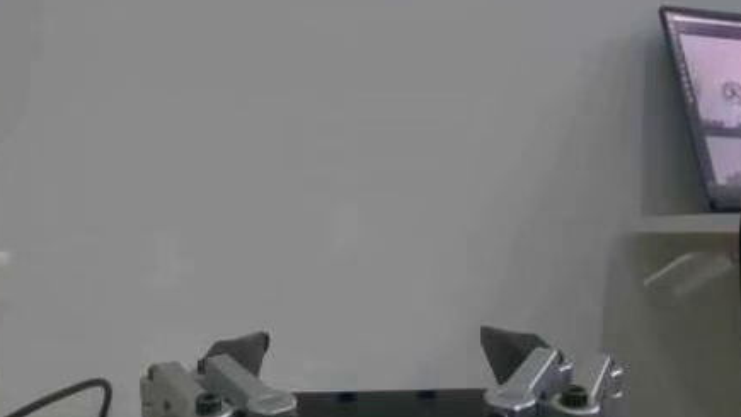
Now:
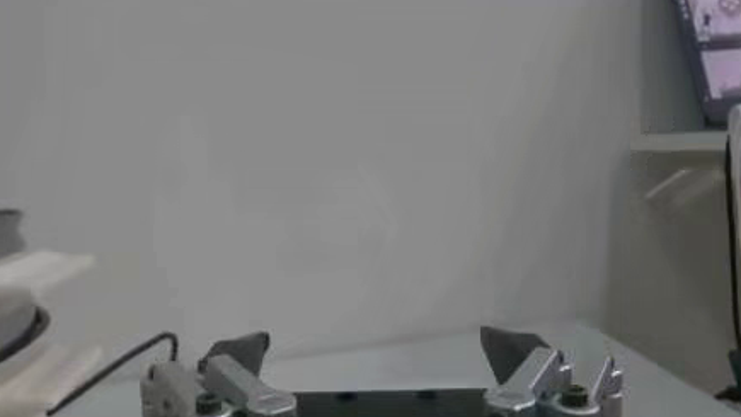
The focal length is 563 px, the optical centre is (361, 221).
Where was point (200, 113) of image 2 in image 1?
[176, 140]
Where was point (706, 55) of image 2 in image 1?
[710, 140]
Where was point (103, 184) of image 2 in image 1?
[55, 204]
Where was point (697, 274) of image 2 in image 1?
[694, 375]
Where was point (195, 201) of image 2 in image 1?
[156, 234]
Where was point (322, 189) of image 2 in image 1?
[298, 237]
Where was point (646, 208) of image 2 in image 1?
[642, 296]
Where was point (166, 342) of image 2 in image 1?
[98, 389]
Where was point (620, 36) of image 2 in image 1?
[622, 115]
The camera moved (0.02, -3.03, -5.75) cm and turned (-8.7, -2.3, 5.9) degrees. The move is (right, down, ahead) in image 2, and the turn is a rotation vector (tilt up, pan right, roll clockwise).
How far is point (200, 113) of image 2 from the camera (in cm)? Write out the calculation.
Same point in image 1: (176, 140)
Lens distortion: small
With the camera's turn undone = (176, 140) rotated by (8.7, 2.3, -5.9) degrees = (183, 71)
Disparity in y = 71 - 113 = -42 px
Pixels from centre = 71 - 221 = -150 px
Depth = (focal length * move down - pixels from centre * move ahead) / disparity = (563 * (-3.03) - (-150) * (-5.75)) / (-42) = (-1705.89 - 862.5) / (-42) = -2568.39 / (-42) = 61.2 cm
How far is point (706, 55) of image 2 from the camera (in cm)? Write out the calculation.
Same point in image 1: (710, 140)
Lens distortion: small
With the camera's turn undone = (710, 140) rotated by (8.7, 2.3, -5.9) degrees = (741, 7)
Disparity in y = 7 - 55 = -48 px
Pixels from centre = 7 - 221 = -214 px
Depth = (focal length * move down - pixels from centre * move ahead) / disparity = (563 * (-3.03) - (-214) * (-5.75)) / (-48) = (-1705.89 - 1230.5) / (-48) = -2936.39 / (-48) = 61.2 cm
